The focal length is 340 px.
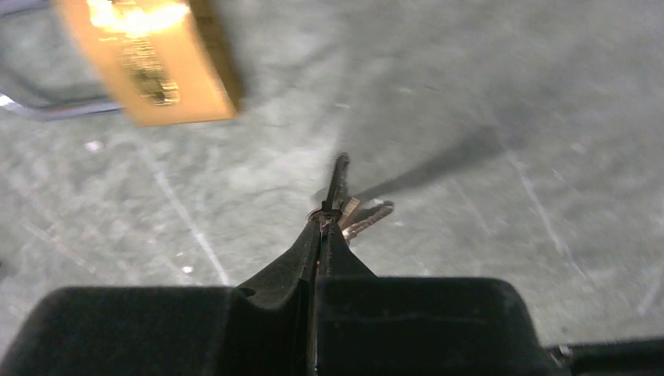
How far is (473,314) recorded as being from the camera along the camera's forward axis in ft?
0.104

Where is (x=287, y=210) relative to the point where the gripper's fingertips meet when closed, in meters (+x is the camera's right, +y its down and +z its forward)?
(-0.019, -0.007, 0.018)

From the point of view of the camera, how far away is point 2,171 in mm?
196

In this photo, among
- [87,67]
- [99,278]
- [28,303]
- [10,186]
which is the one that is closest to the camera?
[87,67]

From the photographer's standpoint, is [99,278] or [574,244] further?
[99,278]

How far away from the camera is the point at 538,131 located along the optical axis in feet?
0.384

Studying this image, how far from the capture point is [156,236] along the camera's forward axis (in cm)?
20.5

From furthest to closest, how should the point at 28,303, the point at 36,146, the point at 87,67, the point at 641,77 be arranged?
the point at 28,303, the point at 36,146, the point at 87,67, the point at 641,77

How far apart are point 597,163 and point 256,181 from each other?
13.6 cm

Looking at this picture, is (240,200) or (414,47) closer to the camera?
(414,47)

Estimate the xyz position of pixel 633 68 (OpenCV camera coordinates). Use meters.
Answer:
(0.087, -0.035, 0.099)

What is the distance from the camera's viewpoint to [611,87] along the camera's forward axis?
10.4 cm

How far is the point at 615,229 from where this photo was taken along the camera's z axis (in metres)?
0.136

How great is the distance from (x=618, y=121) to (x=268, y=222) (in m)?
0.148

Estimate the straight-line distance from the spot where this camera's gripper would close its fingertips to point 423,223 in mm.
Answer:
45

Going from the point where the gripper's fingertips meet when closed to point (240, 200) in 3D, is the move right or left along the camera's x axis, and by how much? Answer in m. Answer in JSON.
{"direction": "left", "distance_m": 0.043}

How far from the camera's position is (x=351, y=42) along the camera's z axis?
111mm

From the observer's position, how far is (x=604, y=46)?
98 millimetres

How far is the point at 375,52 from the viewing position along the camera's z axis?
0.112m

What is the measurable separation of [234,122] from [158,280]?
0.159 m

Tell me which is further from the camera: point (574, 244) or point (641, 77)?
point (574, 244)

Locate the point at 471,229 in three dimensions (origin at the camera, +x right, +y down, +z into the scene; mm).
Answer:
(60, 19, 151)

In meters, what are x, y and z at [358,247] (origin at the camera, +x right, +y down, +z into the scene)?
(0.010, 0.031, 0.174)

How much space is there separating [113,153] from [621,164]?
0.712ft

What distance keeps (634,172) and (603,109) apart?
30mm

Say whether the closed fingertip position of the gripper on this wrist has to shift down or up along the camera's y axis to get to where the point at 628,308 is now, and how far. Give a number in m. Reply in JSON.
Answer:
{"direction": "down", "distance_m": 0.040}

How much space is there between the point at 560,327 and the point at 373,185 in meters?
0.135
